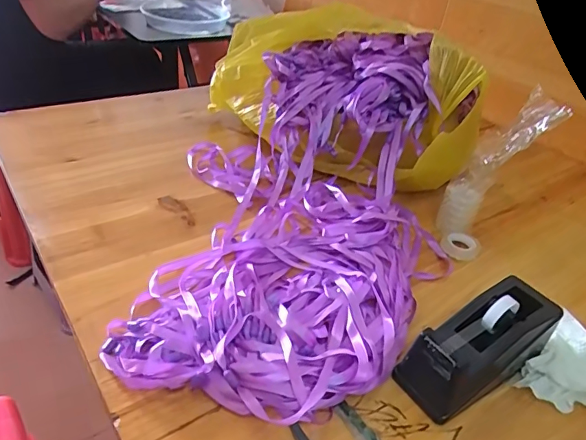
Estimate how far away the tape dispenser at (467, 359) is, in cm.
42.3
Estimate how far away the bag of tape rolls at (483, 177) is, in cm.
58.0
